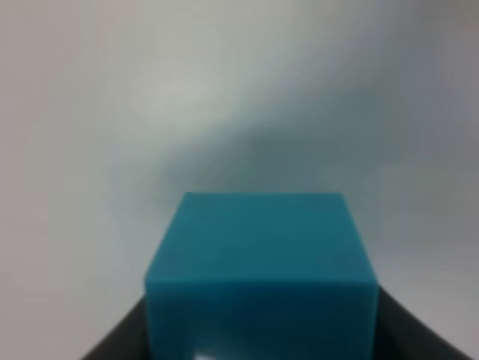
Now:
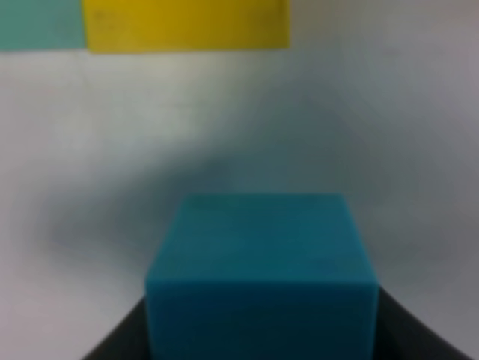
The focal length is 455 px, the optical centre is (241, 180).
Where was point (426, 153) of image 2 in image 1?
out of view
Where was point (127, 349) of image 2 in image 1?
on the gripper
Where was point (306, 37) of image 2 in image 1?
out of view
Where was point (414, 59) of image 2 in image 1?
out of view
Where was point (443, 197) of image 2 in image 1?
out of view
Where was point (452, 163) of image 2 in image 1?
out of view
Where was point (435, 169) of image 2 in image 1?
out of view
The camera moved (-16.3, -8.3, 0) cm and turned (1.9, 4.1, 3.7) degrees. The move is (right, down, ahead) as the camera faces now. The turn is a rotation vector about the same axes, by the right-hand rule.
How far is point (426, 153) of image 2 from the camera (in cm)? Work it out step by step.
Same point in image 1: out of view, so can't triangulate
Depth by eye ≈ 15.1 cm
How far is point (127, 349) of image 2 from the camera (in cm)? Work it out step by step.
Same point in image 1: it moves with the camera, so can't triangulate
Depth by eye ≈ 10.4 cm
